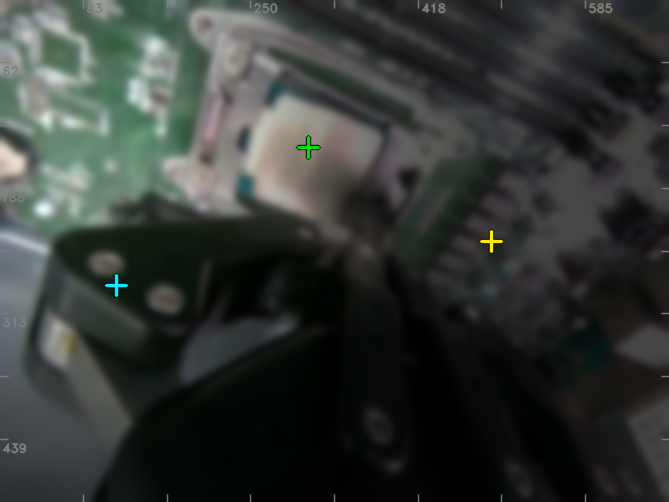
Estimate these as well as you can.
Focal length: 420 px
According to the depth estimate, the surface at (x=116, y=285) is 7.0cm from the camera.
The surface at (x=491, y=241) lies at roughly 17.0cm from the camera.
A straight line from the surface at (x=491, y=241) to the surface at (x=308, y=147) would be 8.4cm long.
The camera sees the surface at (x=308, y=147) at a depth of 14.4cm.
